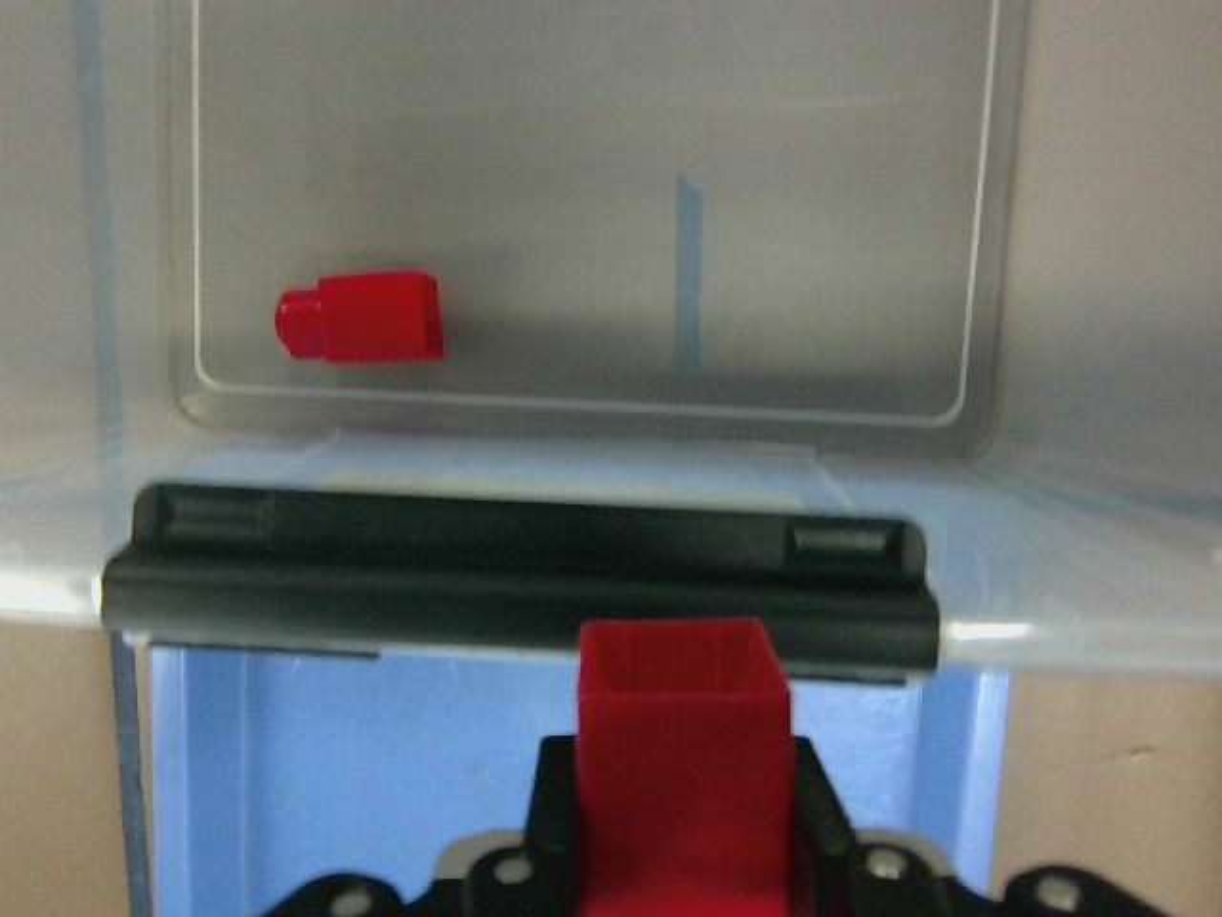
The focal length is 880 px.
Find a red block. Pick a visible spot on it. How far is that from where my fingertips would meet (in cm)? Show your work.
Where the fingertips would meet: pixel (684, 779), depth: about 16.0 cm
Red block: pixel (684, 736), depth: about 13.4 cm
Ahead = object depth - fingertip depth = 13.4 - 16.0 = -2.6 cm
Right of the fingertips: about -0.2 cm
Down from the fingertips: about -1.6 cm
Total distance = sqrt(ahead^2 + right^2 + down^2) = sqrt((-2.6)^2 + (-0.2)^2 + (-1.6)^2) = 3.1 cm
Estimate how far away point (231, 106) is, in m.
0.343
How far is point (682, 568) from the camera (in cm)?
19.4
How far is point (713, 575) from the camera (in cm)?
19.3
